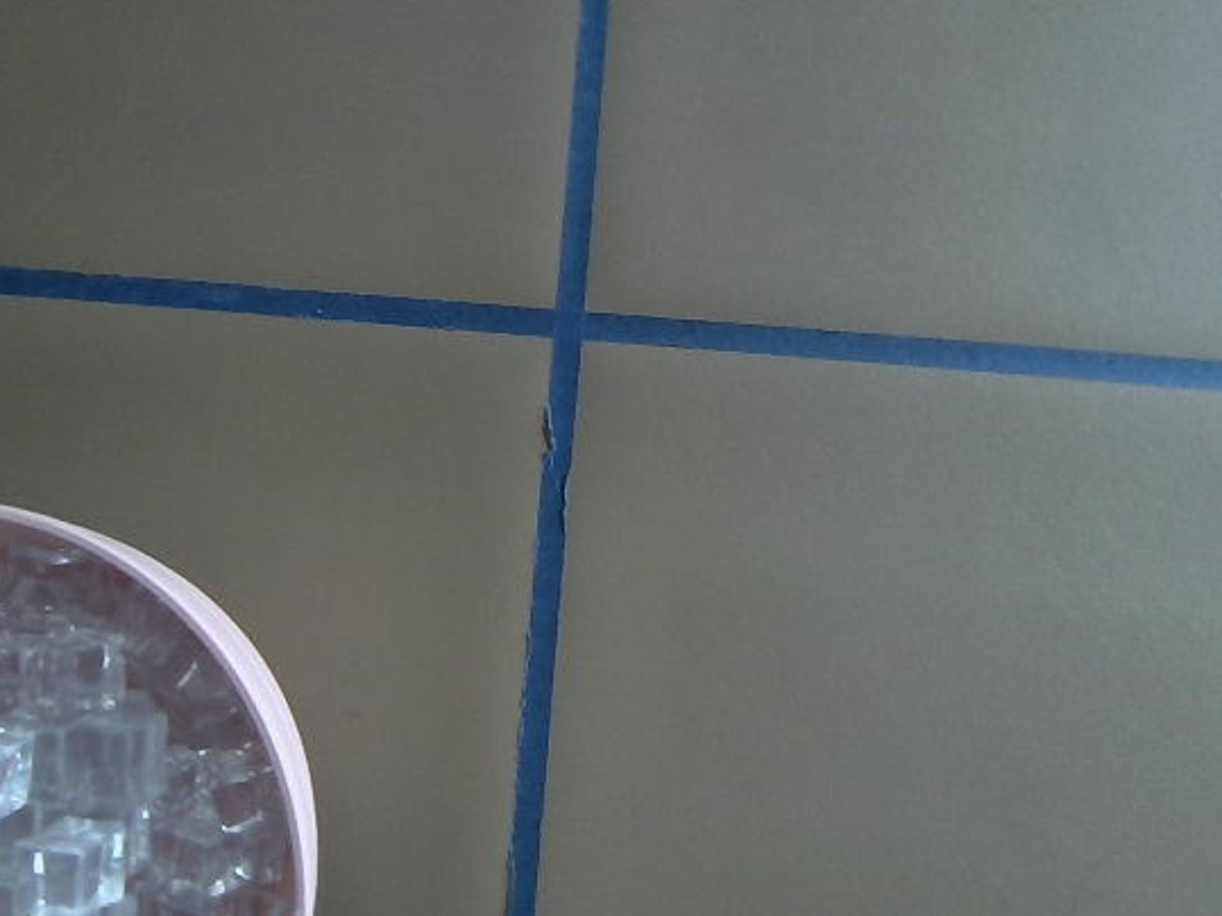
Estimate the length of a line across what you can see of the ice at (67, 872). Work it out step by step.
Actual size ≈ 3.2 cm
Edges: (14, 872), (123, 872)
Size in pixels = 123 − 14 = 109 px
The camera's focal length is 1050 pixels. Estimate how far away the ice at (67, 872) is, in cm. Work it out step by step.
Distance from the camera = focal length × actual size ÷ size in pixels = 1050 × 3.2 ÷ 109 = 30.8 cm
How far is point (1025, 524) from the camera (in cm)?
35.9
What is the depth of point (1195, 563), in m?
0.357
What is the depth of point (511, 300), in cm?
36.9
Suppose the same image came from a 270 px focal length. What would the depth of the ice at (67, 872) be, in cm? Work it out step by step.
Distance from the camera = focal length × actual size ÷ size in pixels = 270 × 3.2 ÷ 109 = 7.9 cm
